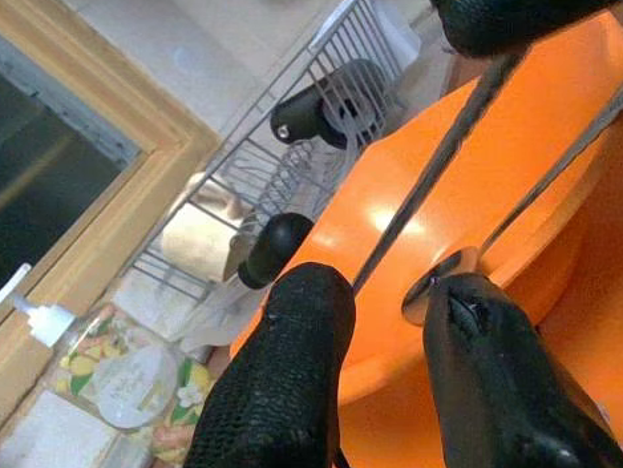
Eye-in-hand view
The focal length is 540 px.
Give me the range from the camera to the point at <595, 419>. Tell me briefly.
0.060 meters.
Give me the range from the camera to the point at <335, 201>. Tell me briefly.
0.320 meters.
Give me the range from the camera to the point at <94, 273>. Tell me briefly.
0.576 meters.
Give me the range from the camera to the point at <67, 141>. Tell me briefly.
0.713 meters.
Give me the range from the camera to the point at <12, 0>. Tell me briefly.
0.678 meters.
